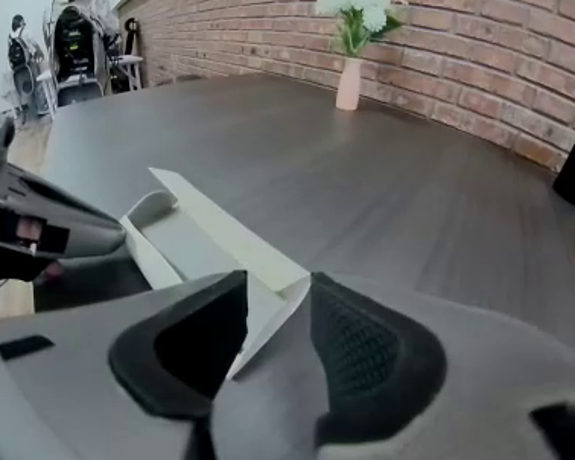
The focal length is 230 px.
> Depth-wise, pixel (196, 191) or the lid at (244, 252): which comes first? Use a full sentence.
Looking at pixel (196, 191) and the lid at (244, 252), the camera sits closer to the lid at (244, 252).
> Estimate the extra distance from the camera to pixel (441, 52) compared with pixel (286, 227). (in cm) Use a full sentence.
The distance from the camera to pixel (441, 52) exceeds that to pixel (286, 227) by 17.6 centimeters.
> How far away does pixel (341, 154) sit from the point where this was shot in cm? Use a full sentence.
The estimated depth of pixel (341, 154) from the camera is 34.5 centimeters.
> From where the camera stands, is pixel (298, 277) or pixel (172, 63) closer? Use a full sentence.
Measured from the camera, the closer of pixel (298, 277) and pixel (172, 63) is pixel (298, 277).
